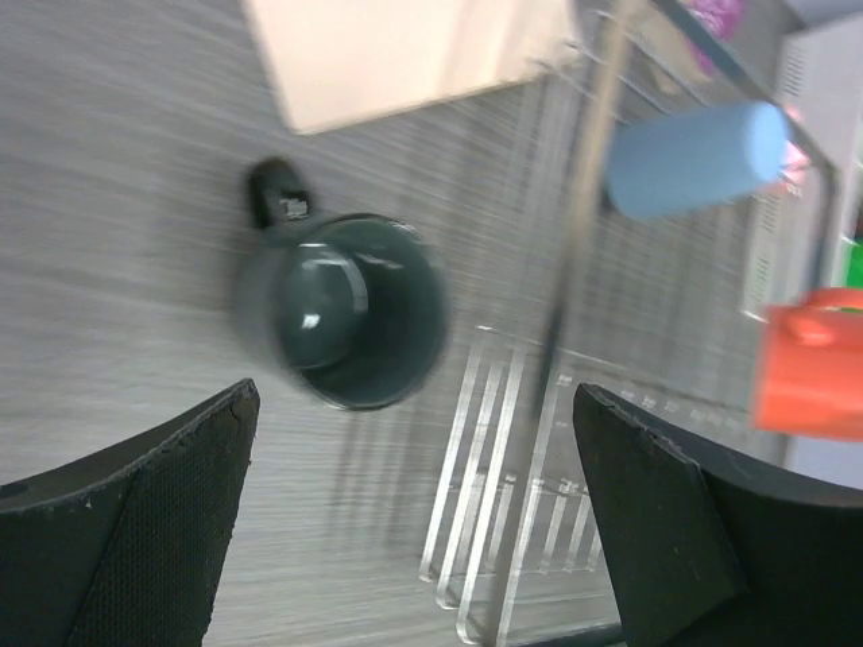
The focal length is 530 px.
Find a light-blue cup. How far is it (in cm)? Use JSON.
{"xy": [672, 165], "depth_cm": 37.2}
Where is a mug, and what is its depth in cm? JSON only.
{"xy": [811, 390], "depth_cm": 29.5}
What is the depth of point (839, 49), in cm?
56.0
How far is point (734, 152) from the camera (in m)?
0.340
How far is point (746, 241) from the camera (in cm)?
59.2
